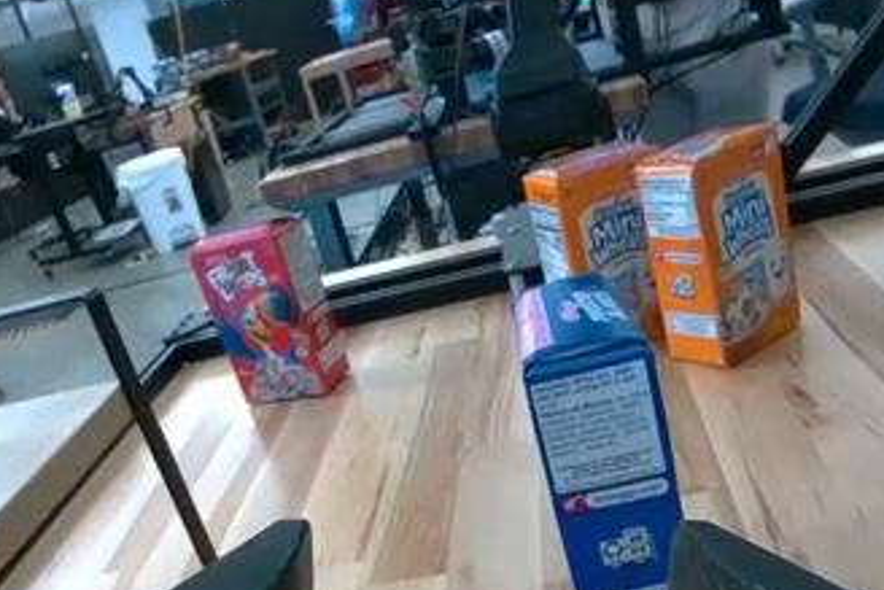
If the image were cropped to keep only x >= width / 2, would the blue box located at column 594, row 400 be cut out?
No
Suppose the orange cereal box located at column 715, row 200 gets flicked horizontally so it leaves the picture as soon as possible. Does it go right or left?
Right
